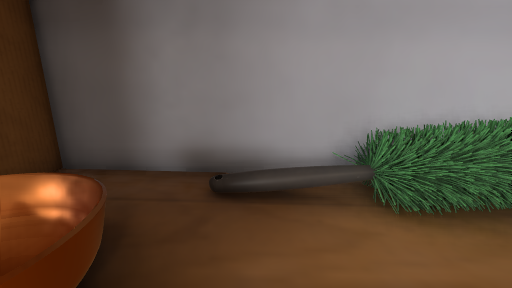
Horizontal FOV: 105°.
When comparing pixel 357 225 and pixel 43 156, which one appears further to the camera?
pixel 43 156

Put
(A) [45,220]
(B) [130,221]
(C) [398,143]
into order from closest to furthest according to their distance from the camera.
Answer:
(A) [45,220] < (B) [130,221] < (C) [398,143]

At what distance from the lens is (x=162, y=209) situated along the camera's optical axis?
17.5 cm

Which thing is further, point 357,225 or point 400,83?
point 400,83

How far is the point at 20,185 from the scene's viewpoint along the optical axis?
116 mm

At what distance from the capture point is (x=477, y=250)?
13.3cm

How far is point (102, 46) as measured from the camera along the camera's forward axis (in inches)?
9.27

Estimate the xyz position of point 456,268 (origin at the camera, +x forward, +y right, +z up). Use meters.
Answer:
(0.118, 0.121, -0.075)

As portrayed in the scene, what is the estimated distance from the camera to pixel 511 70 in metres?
0.23

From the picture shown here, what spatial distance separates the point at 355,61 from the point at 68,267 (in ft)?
0.94

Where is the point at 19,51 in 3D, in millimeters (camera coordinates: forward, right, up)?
(217, -262, 103)

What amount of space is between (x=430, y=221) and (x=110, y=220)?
26.4 cm

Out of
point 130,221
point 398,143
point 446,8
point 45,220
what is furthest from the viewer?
point 446,8

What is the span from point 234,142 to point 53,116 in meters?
0.24

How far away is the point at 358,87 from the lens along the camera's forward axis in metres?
0.24

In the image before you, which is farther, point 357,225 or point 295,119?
point 295,119

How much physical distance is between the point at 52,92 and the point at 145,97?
0.387 feet

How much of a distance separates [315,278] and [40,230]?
0.16m

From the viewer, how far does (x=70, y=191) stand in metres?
0.12

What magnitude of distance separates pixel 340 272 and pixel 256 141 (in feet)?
0.56

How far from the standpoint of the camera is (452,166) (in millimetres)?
163

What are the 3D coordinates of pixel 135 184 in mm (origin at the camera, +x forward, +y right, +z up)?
(224, -137, -46)

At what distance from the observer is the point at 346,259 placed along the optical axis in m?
0.12
